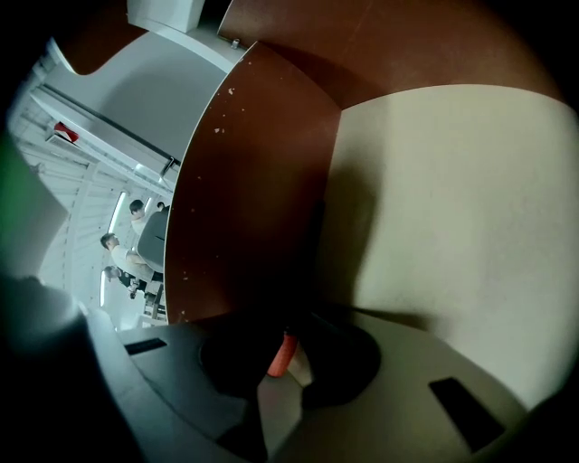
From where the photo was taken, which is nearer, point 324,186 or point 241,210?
point 241,210

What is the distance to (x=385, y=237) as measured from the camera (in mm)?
66

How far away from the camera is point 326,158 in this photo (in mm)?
99

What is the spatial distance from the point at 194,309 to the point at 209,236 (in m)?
0.045

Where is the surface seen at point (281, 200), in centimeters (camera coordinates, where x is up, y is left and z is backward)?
(2.0, 0.6, -8.4)

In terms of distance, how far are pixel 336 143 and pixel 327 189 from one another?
0.044m

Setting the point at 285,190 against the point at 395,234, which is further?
the point at 285,190

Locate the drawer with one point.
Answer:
[452,208]

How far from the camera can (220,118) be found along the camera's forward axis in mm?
53

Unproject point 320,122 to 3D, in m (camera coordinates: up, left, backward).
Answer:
(0.087, -0.023, -0.089)

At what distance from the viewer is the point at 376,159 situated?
0.243ft

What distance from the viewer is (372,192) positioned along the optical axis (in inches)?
2.95

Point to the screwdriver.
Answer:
[281,354]

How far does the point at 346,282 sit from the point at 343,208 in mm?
49

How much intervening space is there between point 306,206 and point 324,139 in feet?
0.189

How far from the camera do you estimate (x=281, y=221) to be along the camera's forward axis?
86 millimetres

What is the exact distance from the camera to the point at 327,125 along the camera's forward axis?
9.4 cm

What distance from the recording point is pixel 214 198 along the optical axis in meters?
0.061
